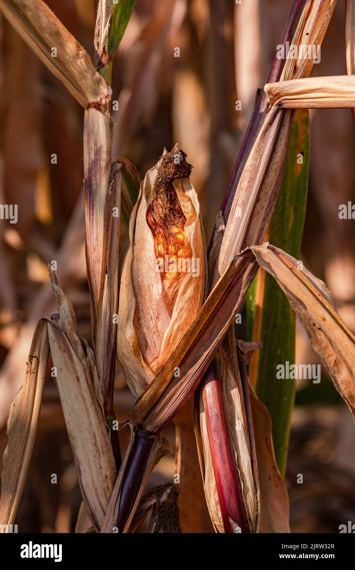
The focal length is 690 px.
What distance separates the papery husk located at [83, 409] from the camera, in centimeters? Digits only. 58.2
How far is the dried husk leaf located at [109, 292] from where the picture was taken, in centimeters? Digits only. 59.7
Need the closer of the green corn leaf located at [275, 301] and the spot at pixel [43, 44] to the camera. spot at pixel [43, 44]
